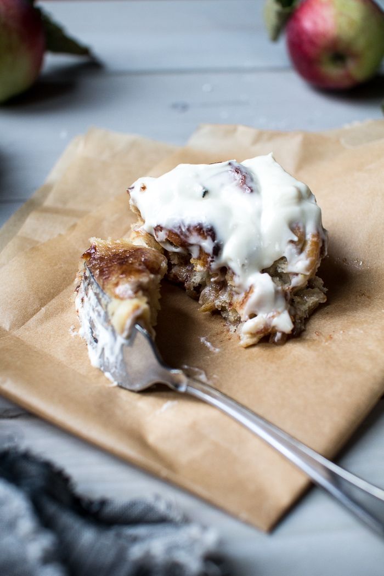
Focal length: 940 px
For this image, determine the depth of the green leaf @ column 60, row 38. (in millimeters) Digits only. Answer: 587
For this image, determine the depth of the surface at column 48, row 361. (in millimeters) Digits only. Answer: 364
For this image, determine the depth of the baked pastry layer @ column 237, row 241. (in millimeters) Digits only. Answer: 369
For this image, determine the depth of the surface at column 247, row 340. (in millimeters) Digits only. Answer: 370
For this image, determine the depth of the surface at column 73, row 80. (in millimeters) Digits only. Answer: 592
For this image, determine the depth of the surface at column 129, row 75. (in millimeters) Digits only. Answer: 598
